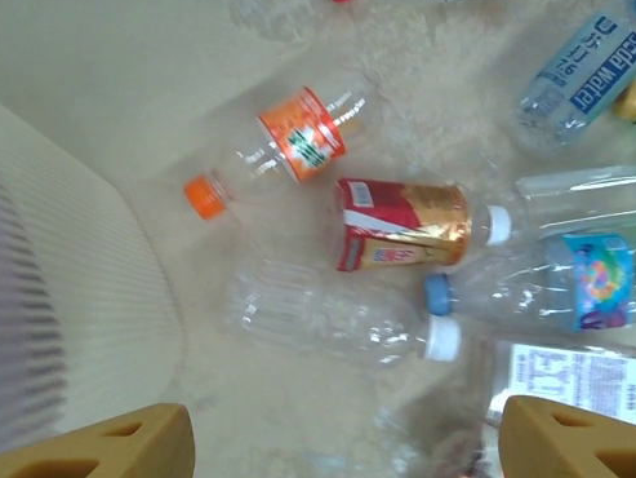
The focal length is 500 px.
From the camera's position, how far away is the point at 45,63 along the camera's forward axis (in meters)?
0.419

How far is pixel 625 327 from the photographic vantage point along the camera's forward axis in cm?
37.6

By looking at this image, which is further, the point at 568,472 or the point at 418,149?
the point at 418,149

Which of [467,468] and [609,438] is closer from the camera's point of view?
[609,438]

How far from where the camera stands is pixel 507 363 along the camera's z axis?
1.109 ft

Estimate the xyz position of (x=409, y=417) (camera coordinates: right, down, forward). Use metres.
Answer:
(0.069, 0.134, 0.375)

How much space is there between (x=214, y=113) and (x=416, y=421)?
0.943 feet

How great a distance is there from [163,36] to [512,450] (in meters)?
0.422

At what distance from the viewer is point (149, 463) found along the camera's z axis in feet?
0.250

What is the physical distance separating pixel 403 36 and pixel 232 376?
304 millimetres

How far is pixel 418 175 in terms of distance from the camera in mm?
397

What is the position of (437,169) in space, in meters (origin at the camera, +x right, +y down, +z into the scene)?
(0.096, -0.055, 0.397)

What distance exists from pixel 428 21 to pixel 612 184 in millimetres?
198

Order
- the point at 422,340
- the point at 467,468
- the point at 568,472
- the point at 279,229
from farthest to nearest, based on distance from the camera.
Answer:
the point at 279,229 > the point at 422,340 > the point at 467,468 > the point at 568,472

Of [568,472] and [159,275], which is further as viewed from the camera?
[159,275]

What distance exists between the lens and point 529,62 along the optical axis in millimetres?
406

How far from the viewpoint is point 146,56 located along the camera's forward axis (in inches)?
16.42

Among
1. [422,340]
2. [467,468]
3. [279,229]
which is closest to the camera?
[467,468]

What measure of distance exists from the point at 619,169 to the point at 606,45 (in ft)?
0.303

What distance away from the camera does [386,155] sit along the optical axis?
1.311 feet

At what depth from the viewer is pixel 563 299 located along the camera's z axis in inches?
13.40

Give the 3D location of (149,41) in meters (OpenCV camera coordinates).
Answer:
(-0.139, -0.163, 0.419)

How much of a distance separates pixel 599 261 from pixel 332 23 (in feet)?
0.905
